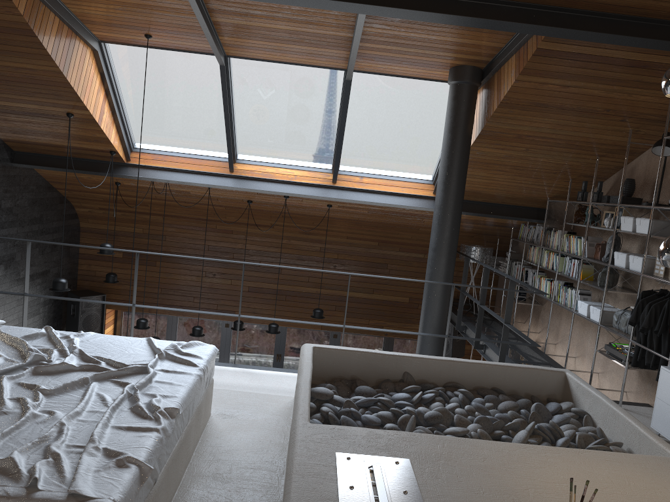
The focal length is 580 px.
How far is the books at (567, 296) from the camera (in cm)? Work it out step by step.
Endpoints: (571, 287), (571, 308)
Actual size ~ 24.1 cm
Size in pixels = 308 - 287 = 21 px
Distance = focal length * actual size / size in pixels = 580 * 24.1 / 21 = 665.6 cm
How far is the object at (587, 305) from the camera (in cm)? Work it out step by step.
Endpoints: (577, 302), (613, 306)
Actual size ~ 36.9 cm
Size in pixels = sqrt((613 - 577)**2 + (306 - 302)**2) = 36 px
Distance = focal length * actual size / size in pixels = 580 * 36.9 / 36 = 594.5 cm
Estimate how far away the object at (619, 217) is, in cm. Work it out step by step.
Endpoints: (620, 207), (618, 229)
Actual size ~ 20.7 cm
Size in pixels = sqrt((620 - 618)**2 + (229 - 207)**2) = 22 px
Distance = focal length * actual size / size in pixels = 580 * 20.7 / 22 = 545.7 cm
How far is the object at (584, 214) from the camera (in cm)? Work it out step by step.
Endpoints: (574, 213), (600, 216)
Actual size ~ 29.1 cm
Size in pixels = sqrt((600 - 574)**2 + (216 - 213)**2) = 26 px
Distance = focal length * actual size / size in pixels = 580 * 29.1 / 26 = 649.2 cm
